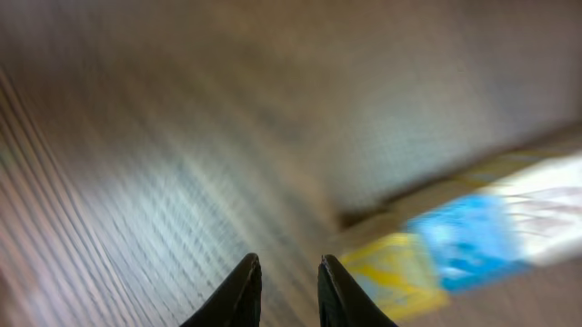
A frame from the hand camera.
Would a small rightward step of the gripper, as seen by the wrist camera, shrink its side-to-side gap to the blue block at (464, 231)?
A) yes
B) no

A

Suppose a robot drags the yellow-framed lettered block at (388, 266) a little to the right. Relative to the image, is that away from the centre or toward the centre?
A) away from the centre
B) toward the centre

A

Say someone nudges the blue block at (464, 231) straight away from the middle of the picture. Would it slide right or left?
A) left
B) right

B

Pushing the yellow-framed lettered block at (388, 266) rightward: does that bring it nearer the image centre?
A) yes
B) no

B

